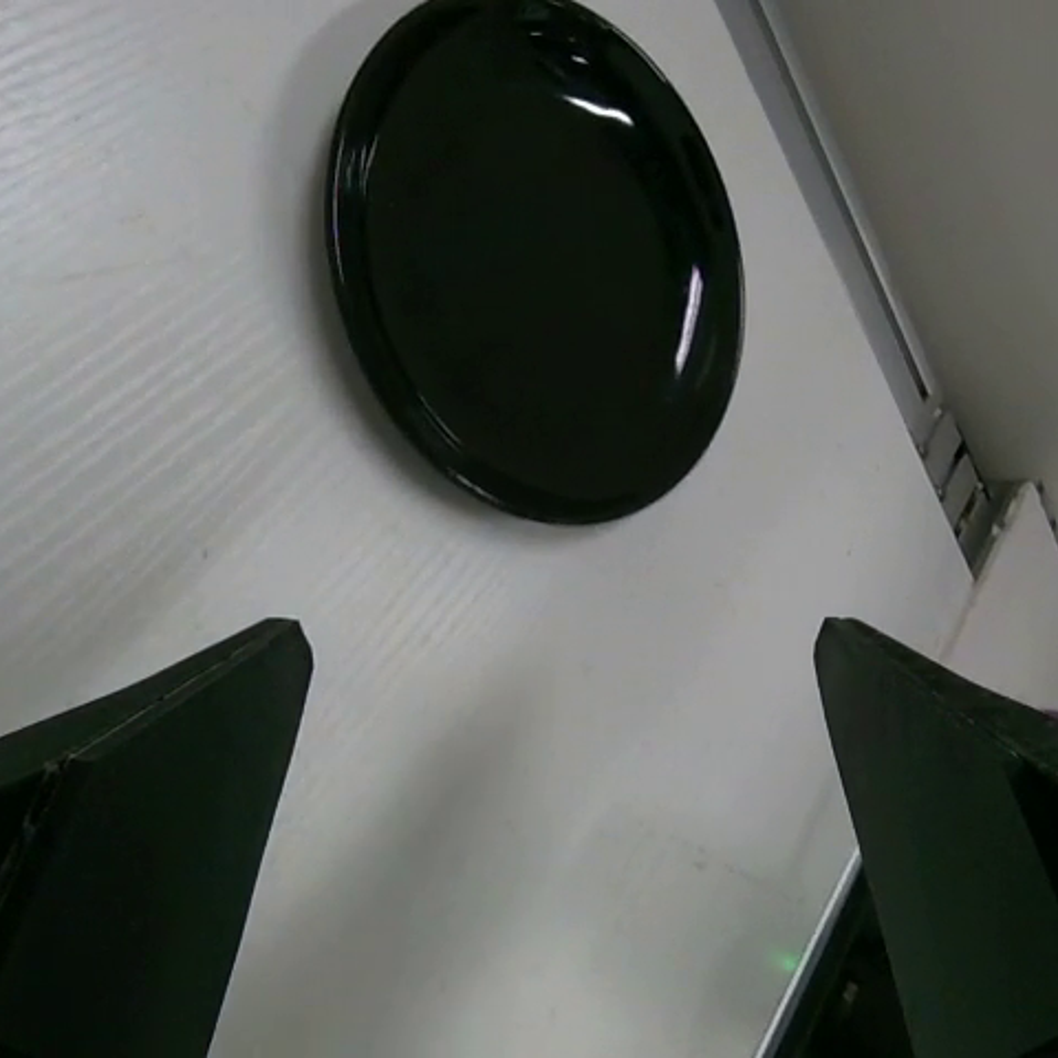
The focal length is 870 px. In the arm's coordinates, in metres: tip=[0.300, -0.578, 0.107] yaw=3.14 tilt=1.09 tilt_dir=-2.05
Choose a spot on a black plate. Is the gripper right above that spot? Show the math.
Black plate: pixel (534, 236)
Where the gripper would land: (337, 612)
Error right in the picture ≈ 0.050 m
Error up in the picture ≈ 0.102 m
Picture right, in the arm's axes = (cos(yaw), sin(yaw)) = (cos(3.14), sin(3.14)) = (-1.000, 0.002)
Picture up, in the arm's axes = (-sin(yaw), cos(yaw)) = (-0.002, -1.000)
Move = error right · picture right + error up · picture up = 0.050 · (-1.000, 0.002) + 0.102 · (-0.002, -1.000) = (-0.050, -0.102) m
Target = tip + move = (0.300, -0.578) + (-0.050, -0.102) = (0.250, -0.680) m
Length of the move = √((-0.050)² + (-0.102)²) = 0.114 m
Lined up (within 0.02 m)? 0.114 ≥ 0.02, so no
